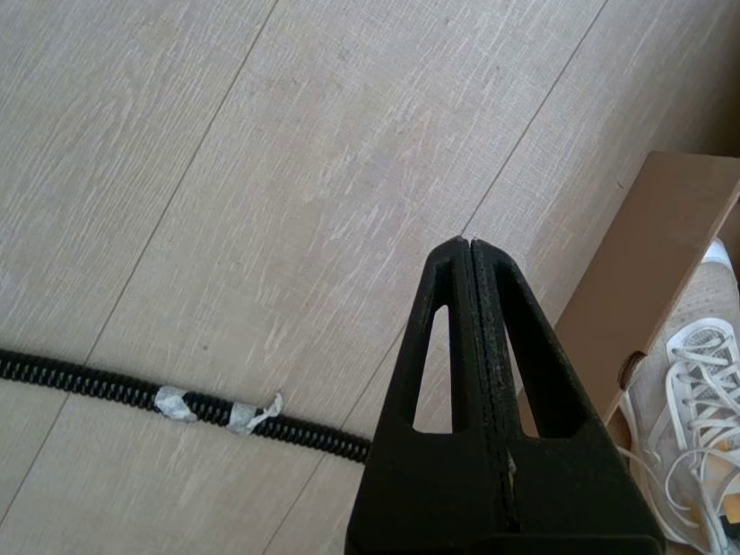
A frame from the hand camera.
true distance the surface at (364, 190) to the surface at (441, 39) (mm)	124
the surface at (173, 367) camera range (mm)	471
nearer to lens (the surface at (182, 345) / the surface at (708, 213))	surface at (708, 213)
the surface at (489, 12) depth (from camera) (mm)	422
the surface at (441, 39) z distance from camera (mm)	425
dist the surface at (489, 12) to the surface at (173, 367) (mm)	363
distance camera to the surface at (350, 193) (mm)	448
